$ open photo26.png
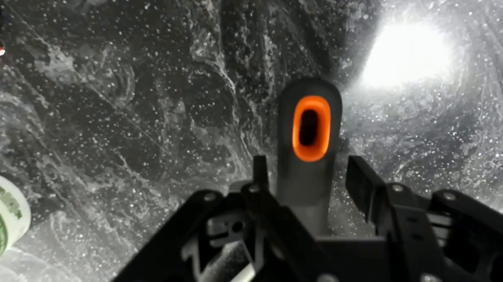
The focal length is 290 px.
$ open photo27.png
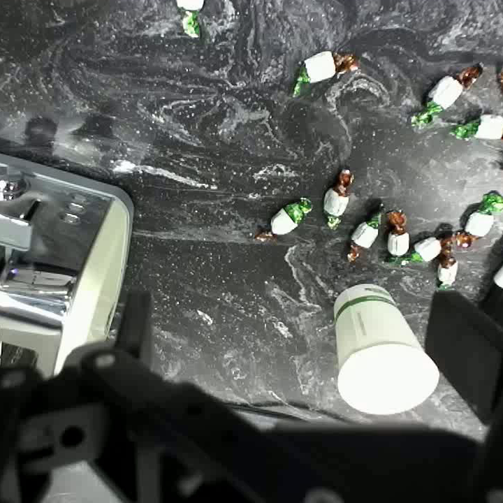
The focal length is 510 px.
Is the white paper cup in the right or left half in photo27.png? right
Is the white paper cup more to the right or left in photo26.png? left
